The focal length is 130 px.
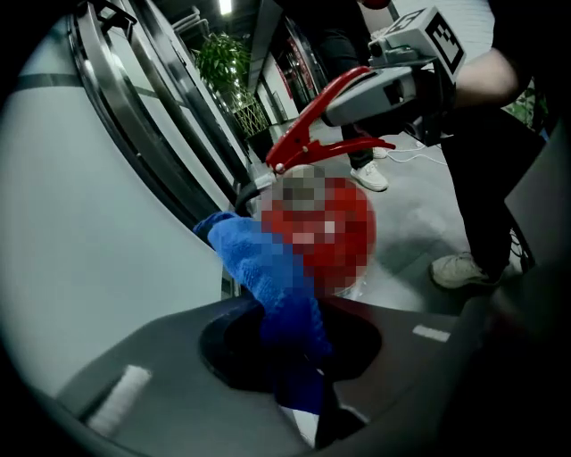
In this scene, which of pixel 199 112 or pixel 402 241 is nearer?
pixel 402 241

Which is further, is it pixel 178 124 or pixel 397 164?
pixel 397 164

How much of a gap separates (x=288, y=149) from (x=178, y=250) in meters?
0.297

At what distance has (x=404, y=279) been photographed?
340 mm

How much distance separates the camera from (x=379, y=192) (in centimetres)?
60.3

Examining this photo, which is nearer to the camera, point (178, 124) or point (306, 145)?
point (306, 145)

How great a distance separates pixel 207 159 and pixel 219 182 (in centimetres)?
9.4

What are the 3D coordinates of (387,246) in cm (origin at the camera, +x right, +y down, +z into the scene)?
(38.7, 7.7, 43.4)

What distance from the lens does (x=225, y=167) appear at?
0.929 meters

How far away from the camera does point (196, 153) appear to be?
376 millimetres

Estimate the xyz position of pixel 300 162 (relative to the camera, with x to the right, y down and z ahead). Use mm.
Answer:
(11, -47, 93)

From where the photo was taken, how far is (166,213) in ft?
0.799

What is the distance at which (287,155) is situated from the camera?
9.0 cm

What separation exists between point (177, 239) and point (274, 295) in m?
0.289

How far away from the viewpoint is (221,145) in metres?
0.917

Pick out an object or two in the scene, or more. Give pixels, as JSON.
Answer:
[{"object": "blue cloth", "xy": [267, 269]}]

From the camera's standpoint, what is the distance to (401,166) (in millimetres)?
650

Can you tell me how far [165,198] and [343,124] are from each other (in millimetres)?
351
